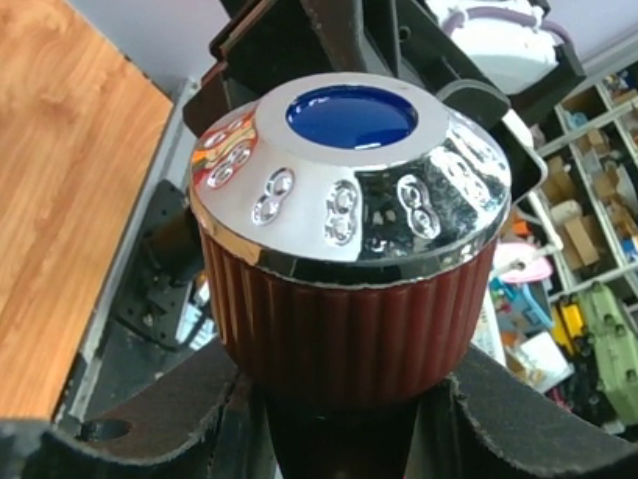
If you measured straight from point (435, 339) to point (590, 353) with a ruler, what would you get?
~4551 millimeters
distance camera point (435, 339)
Somewhere near 77 millimeters.
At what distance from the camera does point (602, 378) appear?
That's 4110 millimeters.
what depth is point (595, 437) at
The depth is 72 millimeters.
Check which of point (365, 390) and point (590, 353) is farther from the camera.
Point (590, 353) is further.
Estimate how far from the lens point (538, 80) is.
520 millimeters from the camera.
